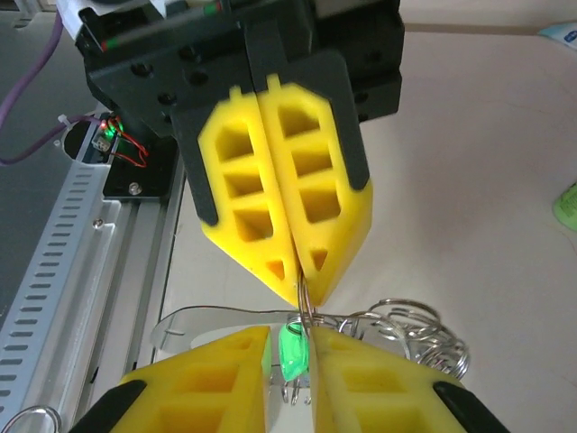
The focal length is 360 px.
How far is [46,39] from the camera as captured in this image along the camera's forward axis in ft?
1.77

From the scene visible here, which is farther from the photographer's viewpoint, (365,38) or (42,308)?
(42,308)

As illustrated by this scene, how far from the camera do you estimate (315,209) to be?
0.340 feet

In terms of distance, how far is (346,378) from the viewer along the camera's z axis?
0.07 metres

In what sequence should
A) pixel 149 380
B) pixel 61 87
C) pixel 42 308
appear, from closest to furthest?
1. pixel 149 380
2. pixel 42 308
3. pixel 61 87

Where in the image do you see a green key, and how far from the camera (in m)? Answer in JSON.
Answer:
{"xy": [293, 353], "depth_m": 0.120}

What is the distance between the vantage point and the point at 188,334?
0.30 metres

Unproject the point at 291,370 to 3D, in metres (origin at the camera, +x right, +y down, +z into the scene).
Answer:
(0.002, 0.053, 0.122)

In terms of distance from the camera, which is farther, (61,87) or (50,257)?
(61,87)

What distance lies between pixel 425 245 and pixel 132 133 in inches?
13.03

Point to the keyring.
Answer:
(306, 302)

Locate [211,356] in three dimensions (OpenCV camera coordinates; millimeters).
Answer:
(-16, 29, 73)

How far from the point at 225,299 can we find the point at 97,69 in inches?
9.46

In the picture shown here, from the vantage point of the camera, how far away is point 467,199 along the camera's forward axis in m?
0.39

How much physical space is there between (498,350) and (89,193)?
0.42m

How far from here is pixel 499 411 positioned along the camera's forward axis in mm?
275

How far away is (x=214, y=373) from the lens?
7.2 cm

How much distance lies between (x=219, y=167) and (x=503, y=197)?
39.7 centimetres

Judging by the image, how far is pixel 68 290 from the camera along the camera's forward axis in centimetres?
31.7
